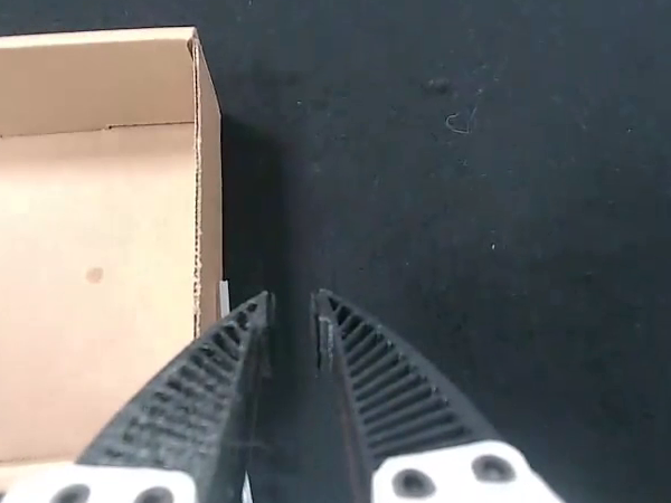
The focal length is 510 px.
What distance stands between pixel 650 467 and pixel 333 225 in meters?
0.147

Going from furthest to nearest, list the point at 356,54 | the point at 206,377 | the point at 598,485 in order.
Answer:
the point at 356,54 → the point at 598,485 → the point at 206,377

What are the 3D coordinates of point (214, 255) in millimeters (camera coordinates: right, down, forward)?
(-43, 1, 177)

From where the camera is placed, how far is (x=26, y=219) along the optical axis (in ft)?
0.705

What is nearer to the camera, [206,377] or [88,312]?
[206,377]

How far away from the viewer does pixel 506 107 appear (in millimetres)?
236

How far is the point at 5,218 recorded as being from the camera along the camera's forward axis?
0.705 ft

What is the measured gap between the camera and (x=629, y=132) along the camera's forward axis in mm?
231

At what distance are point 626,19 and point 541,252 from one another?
0.452 ft

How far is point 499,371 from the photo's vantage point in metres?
0.194

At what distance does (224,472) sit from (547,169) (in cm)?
19.2

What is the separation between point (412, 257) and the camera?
0.689 ft

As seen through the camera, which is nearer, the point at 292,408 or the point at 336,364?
the point at 336,364

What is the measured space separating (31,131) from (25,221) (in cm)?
4.3

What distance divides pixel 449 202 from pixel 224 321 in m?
0.131

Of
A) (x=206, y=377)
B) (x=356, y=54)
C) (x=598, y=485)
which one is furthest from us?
(x=356, y=54)

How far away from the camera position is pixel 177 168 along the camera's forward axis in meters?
0.223

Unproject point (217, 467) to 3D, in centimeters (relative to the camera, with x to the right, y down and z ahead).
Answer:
(-1.9, 3.6, 8.4)

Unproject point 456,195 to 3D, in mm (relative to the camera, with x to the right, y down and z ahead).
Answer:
(53, -24, 220)

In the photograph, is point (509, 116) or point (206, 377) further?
point (509, 116)

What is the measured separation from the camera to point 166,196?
0.717 feet

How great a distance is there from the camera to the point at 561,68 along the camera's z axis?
0.243m
